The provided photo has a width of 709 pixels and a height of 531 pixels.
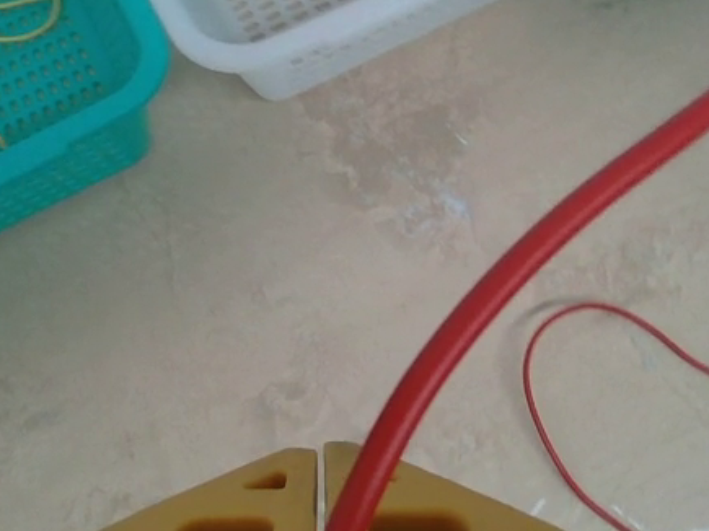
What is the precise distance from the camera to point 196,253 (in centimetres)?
36.8

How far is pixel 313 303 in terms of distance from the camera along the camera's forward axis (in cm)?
35.9

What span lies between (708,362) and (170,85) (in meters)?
0.352

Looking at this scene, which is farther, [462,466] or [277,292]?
[277,292]

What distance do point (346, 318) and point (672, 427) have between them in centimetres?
17.7

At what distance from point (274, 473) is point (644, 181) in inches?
13.95

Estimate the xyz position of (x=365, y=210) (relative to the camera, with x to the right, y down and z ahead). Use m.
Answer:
(0.006, -0.032, 0.375)

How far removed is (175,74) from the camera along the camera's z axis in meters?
0.402

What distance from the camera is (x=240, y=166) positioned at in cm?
38.3

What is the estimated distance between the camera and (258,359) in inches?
13.81

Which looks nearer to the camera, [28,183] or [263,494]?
[263,494]

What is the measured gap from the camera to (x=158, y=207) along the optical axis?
1.234 ft

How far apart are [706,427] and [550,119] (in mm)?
189

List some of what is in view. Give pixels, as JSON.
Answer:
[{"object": "red cable", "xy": [533, 263]}]

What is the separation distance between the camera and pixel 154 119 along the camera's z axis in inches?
15.45

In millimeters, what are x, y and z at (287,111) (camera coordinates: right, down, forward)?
(-42, -97, 393)

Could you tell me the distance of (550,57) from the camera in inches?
15.84

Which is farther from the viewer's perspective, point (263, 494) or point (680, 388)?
point (680, 388)
